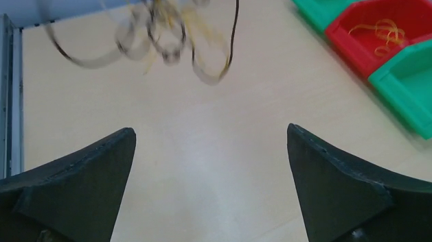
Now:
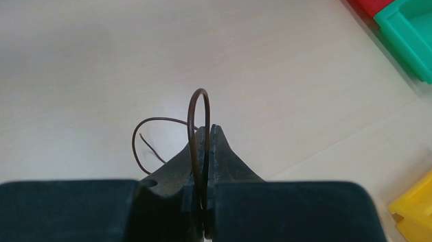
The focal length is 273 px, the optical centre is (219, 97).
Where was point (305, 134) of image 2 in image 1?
hidden
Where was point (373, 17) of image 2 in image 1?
[367, 79]
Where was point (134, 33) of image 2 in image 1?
[156, 101]
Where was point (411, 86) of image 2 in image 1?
[411, 141]
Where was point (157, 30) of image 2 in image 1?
[176, 98]
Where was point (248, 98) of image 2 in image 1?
[253, 156]
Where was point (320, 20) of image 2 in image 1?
[319, 83]
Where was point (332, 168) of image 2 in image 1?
hidden
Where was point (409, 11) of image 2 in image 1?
[402, 72]
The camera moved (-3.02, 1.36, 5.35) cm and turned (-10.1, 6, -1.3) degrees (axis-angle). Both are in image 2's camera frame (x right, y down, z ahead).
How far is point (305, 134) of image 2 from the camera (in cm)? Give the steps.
In image 1: hidden, so can't triangulate
Estimated depth ~ 31.7 cm
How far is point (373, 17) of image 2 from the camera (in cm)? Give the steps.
In image 1: (367, 79)
Lens distortion: small
Without the rotation = (367, 79) rotated by (10.1, -6, 1.3) degrees = (336, 35)
Shift in x = 336 - 373 = -37 px
Pixels from centre = 336 - 219 = 117 px
Depth = (focal length * move right - pixels from centre * move ahead) / shift = (273 * (-3.02) - 117 * 5.35) / (-37) = (-824.46 - 625.95) / (-37) = -1450.41 / (-37) = 39.2 cm
